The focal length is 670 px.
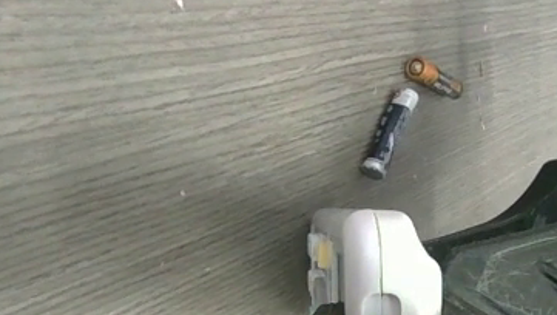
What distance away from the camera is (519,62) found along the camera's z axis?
39.7 cm

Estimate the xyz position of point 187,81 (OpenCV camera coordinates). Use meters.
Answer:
(-0.025, -0.021, 0.202)

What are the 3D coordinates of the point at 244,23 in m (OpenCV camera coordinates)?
(-0.009, -0.041, 0.219)

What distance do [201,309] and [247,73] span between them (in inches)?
2.96

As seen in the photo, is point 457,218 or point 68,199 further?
point 457,218

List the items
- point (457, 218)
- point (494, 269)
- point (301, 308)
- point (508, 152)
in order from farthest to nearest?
point (508, 152) > point (457, 218) > point (301, 308) > point (494, 269)

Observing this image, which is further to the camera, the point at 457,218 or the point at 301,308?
the point at 457,218

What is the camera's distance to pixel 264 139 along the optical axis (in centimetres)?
22.8

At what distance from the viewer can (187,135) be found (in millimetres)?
203

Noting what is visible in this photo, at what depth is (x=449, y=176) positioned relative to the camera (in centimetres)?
33.4

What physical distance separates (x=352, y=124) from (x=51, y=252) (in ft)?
0.43

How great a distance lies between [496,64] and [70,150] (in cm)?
26.6

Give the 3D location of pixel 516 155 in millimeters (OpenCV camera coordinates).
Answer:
(148, -2, 403)

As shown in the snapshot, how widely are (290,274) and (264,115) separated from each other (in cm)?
5.8

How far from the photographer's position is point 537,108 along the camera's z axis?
1.397ft

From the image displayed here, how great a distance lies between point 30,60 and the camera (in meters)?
0.17

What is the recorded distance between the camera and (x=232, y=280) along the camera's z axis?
0.718 ft

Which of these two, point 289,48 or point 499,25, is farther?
point 499,25

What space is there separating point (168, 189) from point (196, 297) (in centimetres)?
3.5

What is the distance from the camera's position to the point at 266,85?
8.93 inches

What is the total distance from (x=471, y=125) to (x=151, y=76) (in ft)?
0.68

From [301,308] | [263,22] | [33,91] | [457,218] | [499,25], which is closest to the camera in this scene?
[33,91]

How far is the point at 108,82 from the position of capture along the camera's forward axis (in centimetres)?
18.3
